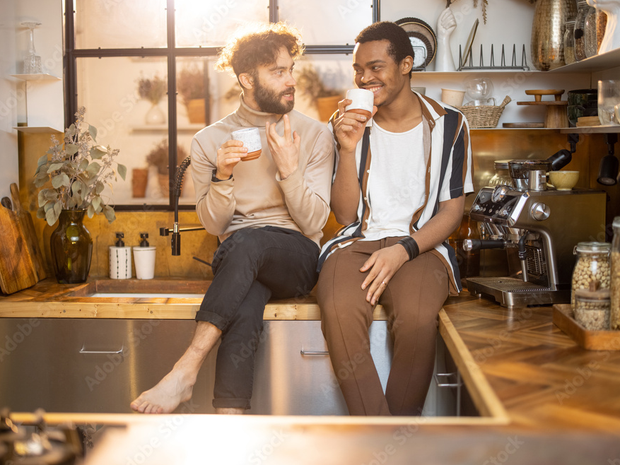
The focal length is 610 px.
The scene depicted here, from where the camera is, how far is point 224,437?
0.89m

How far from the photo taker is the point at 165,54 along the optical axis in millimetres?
2745

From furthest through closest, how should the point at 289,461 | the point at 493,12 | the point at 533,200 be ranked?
the point at 493,12 → the point at 533,200 → the point at 289,461

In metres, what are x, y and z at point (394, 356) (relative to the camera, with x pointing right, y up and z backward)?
(0.26, -0.38, -1.88)

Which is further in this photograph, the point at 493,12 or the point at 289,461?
the point at 493,12

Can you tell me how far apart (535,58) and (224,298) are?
1.64 m

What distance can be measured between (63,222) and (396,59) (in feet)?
4.86

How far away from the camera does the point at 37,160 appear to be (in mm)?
2716

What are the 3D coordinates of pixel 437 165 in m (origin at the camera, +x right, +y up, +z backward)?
(0.46, 0.24, -2.24)

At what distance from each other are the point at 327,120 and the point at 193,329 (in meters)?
1.12

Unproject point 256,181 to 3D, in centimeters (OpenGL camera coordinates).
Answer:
(-20, 19, -228)

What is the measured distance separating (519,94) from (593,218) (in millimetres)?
815

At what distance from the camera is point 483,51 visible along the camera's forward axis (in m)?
2.67

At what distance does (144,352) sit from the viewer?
2.20 m

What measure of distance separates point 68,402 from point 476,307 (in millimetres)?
1481

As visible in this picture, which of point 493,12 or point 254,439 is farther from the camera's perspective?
point 493,12

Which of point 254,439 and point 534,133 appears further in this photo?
point 534,133

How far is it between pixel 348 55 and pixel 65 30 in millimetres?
1263

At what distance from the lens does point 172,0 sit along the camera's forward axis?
8.95 ft

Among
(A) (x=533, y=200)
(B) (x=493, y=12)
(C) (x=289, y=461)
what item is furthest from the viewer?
(B) (x=493, y=12)

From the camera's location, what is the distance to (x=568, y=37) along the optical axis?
2.39 meters

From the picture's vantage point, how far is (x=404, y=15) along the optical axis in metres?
2.66

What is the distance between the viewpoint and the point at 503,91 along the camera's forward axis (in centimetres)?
270
